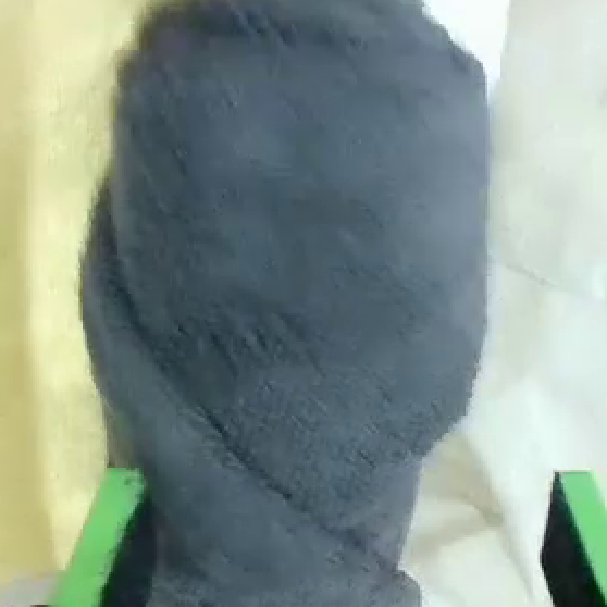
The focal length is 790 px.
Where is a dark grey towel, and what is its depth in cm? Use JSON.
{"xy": [286, 270], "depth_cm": 13.2}
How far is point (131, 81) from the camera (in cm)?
13.2
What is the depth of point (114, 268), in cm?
14.7
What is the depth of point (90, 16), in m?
0.147
